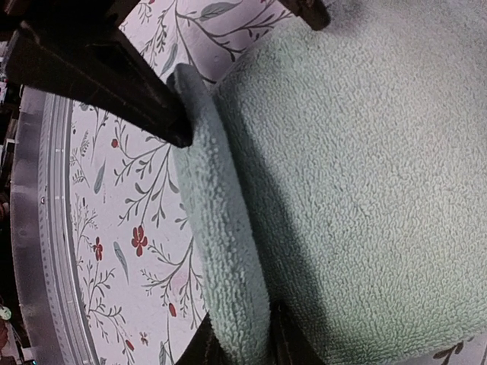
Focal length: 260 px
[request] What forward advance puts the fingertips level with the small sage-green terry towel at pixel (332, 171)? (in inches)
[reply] That'd be 0.4 inches.
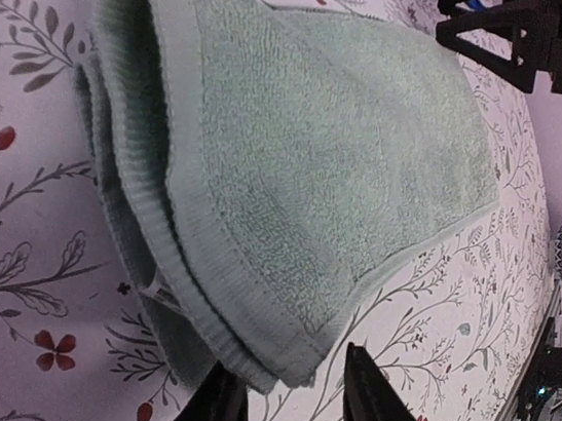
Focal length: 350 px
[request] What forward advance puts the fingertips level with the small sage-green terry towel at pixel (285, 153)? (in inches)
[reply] That'd be 1.8 inches.
